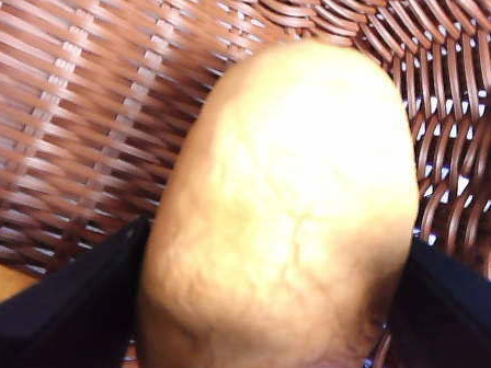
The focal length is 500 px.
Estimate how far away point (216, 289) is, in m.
0.096
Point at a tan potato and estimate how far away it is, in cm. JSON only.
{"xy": [278, 245], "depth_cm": 9.5}
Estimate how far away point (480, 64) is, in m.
0.187
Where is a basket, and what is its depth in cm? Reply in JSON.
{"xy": [73, 23], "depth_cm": 18.5}
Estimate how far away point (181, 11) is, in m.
0.198
